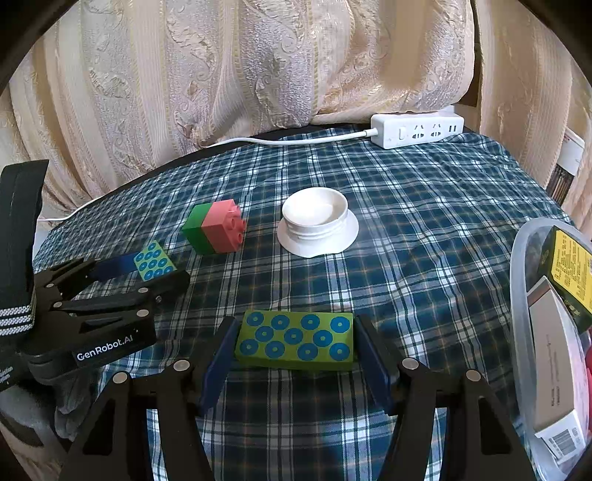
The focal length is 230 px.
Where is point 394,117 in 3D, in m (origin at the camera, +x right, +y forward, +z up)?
(0.127, 0.236, 0.188)

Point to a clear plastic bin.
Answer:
(518, 296)

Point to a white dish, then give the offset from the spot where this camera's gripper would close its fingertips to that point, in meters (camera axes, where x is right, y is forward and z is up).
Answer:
[316,222], offset (0.013, 0.031, 0.064)

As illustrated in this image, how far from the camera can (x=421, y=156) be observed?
241mm

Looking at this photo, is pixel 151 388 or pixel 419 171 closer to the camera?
pixel 151 388

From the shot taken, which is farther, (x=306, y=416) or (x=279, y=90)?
(x=279, y=90)

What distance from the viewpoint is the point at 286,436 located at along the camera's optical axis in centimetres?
9.0

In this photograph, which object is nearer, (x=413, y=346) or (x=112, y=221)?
(x=413, y=346)

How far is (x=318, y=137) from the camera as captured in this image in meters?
0.312

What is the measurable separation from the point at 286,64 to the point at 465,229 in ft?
0.905

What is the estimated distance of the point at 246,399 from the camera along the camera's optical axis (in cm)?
10.5

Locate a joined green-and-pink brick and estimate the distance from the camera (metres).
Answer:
(215, 229), 0.161 metres

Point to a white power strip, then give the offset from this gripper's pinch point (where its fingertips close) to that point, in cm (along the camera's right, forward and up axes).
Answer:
(416,129), offset (16.5, 11.9, 21.9)

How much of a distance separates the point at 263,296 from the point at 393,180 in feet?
0.573

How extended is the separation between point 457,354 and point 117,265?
0.265 metres

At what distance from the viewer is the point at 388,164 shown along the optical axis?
0.234 m

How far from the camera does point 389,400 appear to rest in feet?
0.206

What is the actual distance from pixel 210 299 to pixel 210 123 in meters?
0.314

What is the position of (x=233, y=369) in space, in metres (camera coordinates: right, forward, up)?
(-0.037, 0.117, -0.063)

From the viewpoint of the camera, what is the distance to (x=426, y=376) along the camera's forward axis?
6.4 centimetres

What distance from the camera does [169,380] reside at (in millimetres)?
63
